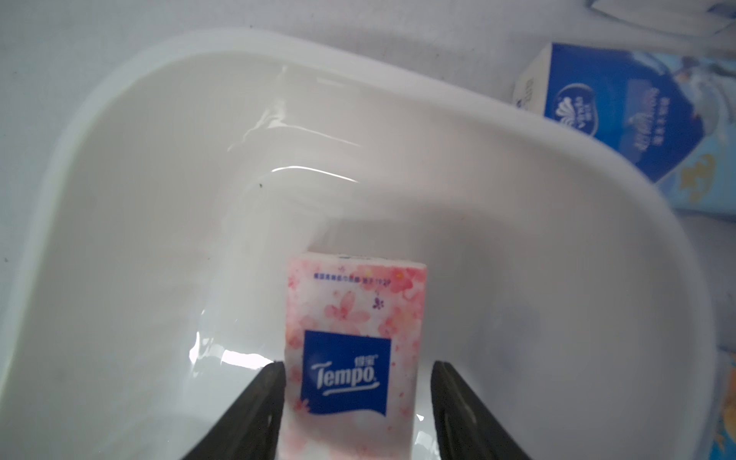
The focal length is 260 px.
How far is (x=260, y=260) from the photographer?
0.410 feet

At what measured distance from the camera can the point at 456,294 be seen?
0.12m

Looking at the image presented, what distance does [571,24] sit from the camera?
0.12 m

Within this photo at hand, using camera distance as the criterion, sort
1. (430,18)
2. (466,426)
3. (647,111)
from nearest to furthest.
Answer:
(466,426) < (647,111) < (430,18)

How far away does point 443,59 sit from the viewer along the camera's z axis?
121mm

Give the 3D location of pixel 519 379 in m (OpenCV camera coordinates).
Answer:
(0.076, 0.066, 0.121)

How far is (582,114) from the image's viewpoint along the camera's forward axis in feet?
0.31

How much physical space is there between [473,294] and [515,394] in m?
0.05

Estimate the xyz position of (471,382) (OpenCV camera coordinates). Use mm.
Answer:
(54, 68, 123)

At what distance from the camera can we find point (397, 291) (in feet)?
0.28

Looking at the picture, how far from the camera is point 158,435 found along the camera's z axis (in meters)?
0.13

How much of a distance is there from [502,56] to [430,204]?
0.07 m

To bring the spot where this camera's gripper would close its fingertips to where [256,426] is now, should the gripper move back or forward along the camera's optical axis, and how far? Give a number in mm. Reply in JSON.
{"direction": "back", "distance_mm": 24}

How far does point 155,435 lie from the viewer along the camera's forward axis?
5.05 inches

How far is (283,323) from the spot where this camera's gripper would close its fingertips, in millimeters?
49

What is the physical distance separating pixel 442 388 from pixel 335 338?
1.57 inches

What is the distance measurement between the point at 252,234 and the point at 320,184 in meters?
0.04

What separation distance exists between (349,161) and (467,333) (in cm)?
9.5

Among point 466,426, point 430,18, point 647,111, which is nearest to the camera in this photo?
point 466,426

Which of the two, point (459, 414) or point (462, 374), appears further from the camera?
point (462, 374)

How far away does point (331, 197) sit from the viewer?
4.81 inches

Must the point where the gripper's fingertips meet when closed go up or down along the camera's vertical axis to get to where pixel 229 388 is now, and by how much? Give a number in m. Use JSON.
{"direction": "down", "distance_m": 0.023}

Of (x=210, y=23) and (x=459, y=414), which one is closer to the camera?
(x=459, y=414)

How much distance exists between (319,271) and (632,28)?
17.4cm

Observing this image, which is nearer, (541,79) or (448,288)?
(541,79)

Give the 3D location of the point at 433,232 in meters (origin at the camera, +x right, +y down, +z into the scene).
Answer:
(0.036, 0.001, 0.122)

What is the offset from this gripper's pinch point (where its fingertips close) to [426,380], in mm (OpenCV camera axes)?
(32, 17, 29)
